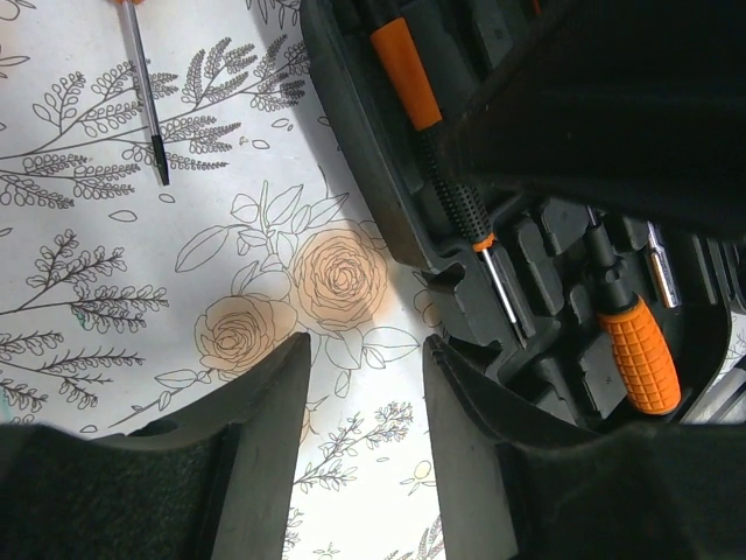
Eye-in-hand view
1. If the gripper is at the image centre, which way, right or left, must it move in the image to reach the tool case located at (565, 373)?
right
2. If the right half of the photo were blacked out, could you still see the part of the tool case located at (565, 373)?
no
